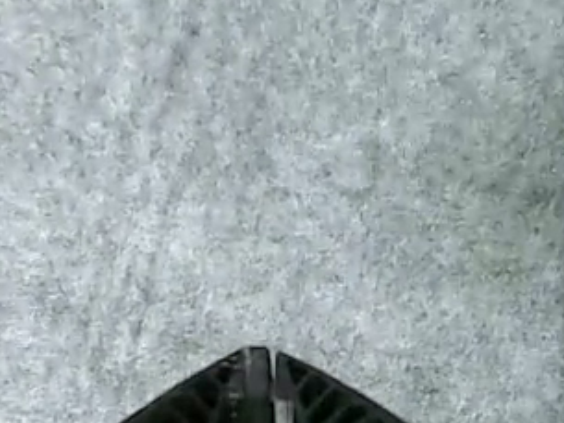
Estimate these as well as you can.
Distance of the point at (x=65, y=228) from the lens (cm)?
About 19.5 cm.
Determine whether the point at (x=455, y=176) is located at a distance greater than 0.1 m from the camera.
Yes.
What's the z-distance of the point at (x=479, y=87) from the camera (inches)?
About 7.3 in.
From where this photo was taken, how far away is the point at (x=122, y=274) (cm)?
About 19.7 cm.
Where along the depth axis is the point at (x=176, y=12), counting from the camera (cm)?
About 18.4 cm.
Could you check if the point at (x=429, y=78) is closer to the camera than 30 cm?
Yes.
